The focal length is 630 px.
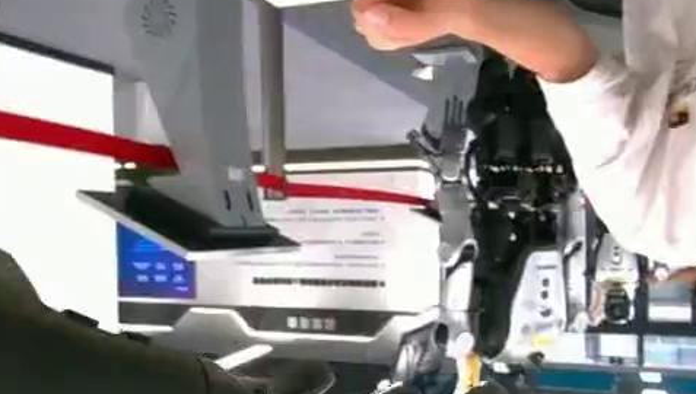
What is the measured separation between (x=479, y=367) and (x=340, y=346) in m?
5.61

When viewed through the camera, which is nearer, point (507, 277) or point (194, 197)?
point (194, 197)

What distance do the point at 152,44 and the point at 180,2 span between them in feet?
0.37

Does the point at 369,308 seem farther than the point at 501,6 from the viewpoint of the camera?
Yes

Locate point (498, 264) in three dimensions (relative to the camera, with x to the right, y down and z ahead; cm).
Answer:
(49.4, 22.3, 203.2)

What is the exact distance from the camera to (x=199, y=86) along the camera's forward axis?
1426mm

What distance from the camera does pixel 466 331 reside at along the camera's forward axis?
1.99m

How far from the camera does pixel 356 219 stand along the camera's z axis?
7.59m

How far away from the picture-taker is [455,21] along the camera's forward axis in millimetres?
582

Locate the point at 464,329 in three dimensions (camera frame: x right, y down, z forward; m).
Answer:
(0.376, 0.424, 1.983)

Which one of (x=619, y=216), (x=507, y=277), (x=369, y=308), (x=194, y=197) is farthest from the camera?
(x=369, y=308)

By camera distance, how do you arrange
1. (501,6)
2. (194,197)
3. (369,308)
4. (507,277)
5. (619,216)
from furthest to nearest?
(369,308)
(507,277)
(194,197)
(619,216)
(501,6)

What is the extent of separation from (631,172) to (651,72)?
0.14 m

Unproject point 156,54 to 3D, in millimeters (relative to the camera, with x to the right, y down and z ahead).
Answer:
(-418, -313, 1465)

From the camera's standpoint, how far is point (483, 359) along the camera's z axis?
6.695ft

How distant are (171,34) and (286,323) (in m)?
6.67

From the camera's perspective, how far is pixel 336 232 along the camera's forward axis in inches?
301.96

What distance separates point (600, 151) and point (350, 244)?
267.65 inches

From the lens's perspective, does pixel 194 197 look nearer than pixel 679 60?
No

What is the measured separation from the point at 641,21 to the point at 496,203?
1.24 metres

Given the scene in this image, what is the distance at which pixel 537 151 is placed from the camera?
2136 millimetres

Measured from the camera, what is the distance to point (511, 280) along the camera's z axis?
2008mm

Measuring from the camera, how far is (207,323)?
8210 mm
